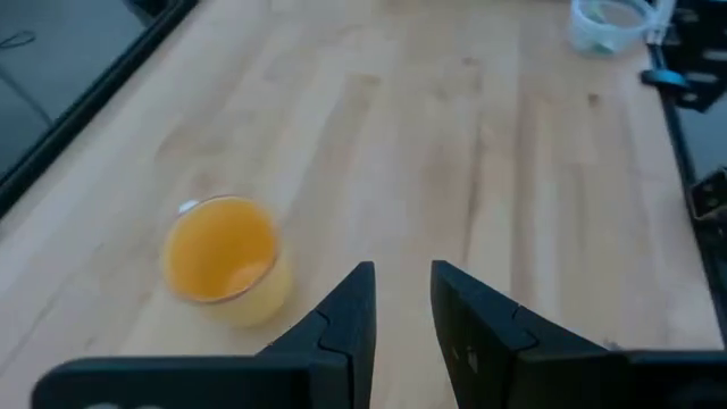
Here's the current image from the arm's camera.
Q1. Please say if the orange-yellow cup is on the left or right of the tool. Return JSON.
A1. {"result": "left"}

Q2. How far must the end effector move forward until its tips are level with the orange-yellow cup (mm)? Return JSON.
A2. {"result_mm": 196}

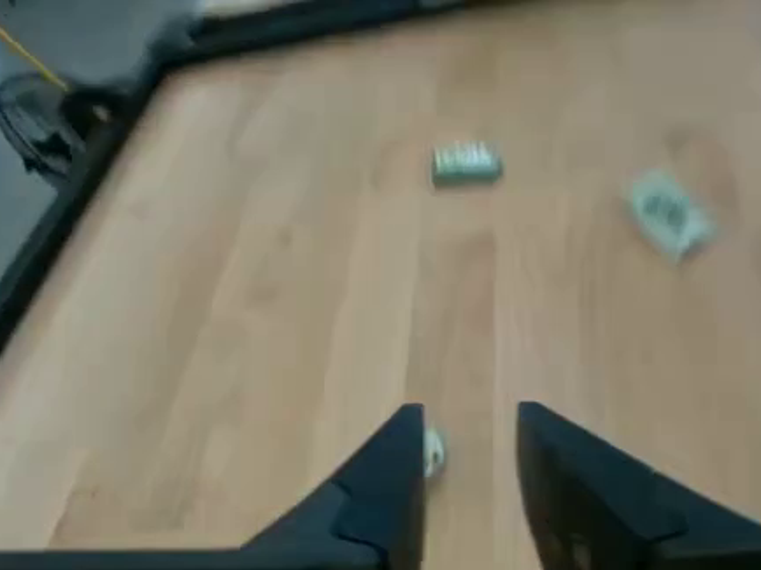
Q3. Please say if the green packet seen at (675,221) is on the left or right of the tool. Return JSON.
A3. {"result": "right"}

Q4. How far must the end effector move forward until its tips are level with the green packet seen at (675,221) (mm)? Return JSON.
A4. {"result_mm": 227}

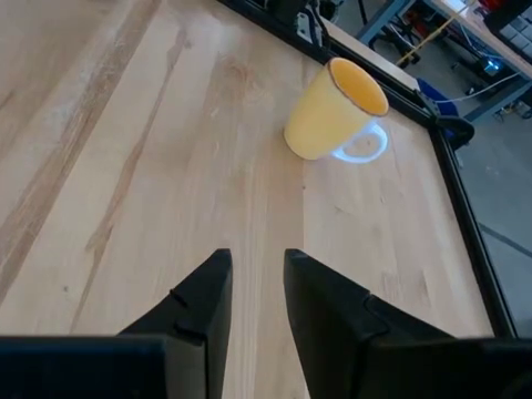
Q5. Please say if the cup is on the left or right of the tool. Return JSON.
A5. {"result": "right"}

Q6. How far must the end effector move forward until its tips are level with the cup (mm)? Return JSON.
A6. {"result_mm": 290}

